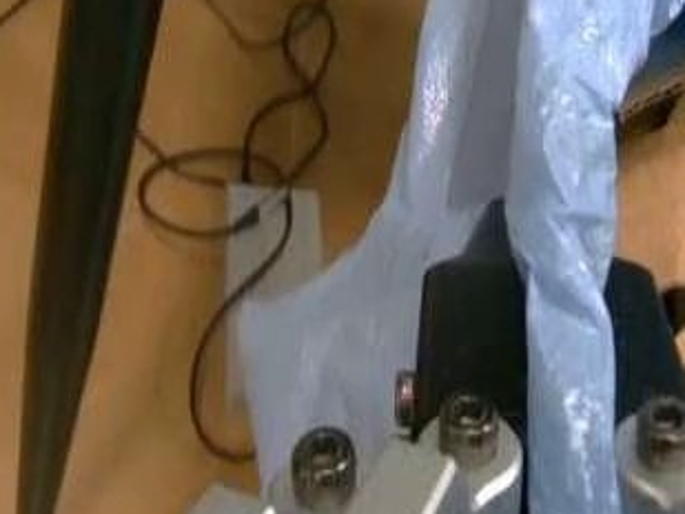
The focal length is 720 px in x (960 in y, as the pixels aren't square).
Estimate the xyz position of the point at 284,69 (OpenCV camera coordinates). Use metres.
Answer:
(-0.093, -0.240, 1.255)

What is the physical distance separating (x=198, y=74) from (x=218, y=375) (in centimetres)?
40.7

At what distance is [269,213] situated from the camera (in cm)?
106.7

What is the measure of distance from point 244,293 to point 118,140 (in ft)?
1.87

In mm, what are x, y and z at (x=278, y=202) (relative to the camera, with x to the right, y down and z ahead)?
(-89, -59, 1078)

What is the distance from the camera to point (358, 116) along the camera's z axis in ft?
4.13

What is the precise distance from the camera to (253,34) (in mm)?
1273

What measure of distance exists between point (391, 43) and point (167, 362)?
63.9cm

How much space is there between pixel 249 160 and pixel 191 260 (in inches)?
6.73

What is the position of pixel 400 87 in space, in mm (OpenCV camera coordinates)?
(108, -231, 1304)

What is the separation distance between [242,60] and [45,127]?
31.1 cm

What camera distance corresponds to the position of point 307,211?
1.09 metres

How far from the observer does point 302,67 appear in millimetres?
1270

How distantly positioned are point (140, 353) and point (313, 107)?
0.44 m

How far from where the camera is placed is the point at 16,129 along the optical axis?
1.07m

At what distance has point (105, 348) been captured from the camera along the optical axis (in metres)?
0.96

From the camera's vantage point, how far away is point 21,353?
936 millimetres

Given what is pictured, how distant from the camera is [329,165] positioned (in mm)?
1191
